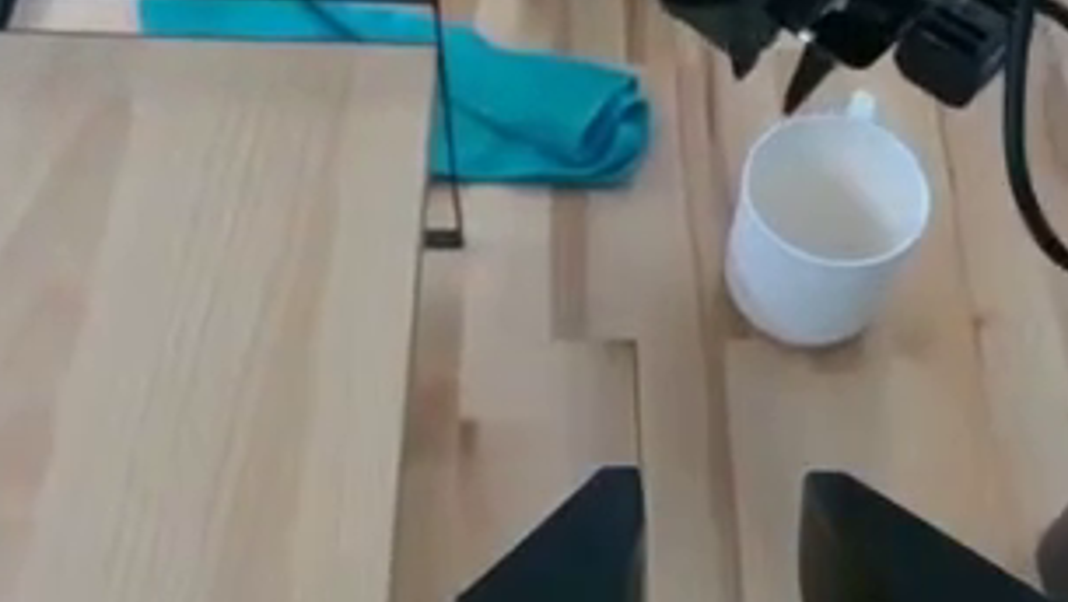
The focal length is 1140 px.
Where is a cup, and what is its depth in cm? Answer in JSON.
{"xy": [835, 190], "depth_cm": 56.1}
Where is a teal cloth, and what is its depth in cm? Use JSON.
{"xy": [555, 113], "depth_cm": 62.1}
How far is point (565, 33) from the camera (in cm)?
68.0
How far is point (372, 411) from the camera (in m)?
0.392
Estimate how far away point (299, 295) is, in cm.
41.3
